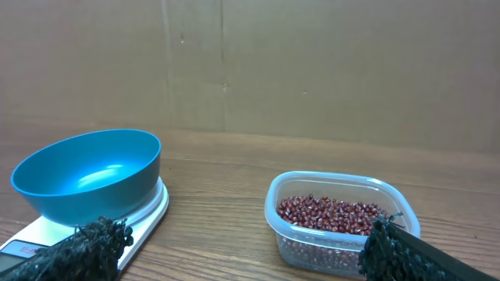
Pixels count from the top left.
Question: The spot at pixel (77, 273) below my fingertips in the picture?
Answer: Yes.

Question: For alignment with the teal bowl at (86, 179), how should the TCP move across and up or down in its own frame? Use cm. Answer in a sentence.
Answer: The gripper should go 24.5 centimetres left and 14.1 centimetres down.

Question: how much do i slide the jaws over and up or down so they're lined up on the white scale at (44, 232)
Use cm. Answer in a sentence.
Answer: Shift 25.4 centimetres left and 16.4 centimetres down.

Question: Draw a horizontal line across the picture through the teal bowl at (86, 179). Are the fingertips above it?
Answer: No.

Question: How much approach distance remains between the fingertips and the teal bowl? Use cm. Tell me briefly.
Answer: Something like 24.6 centimetres.

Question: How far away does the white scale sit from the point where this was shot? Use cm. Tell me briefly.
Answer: About 31.2 centimetres from the camera.

